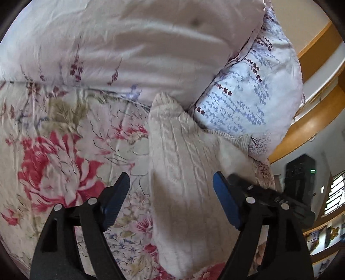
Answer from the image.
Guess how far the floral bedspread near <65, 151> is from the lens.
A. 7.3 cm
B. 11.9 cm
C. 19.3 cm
B

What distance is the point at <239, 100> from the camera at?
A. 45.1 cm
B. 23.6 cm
B

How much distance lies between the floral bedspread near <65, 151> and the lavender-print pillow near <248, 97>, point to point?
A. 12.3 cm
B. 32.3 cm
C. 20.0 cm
B

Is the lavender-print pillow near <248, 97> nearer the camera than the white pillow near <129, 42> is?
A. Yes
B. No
B

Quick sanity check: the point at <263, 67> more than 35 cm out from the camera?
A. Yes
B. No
B

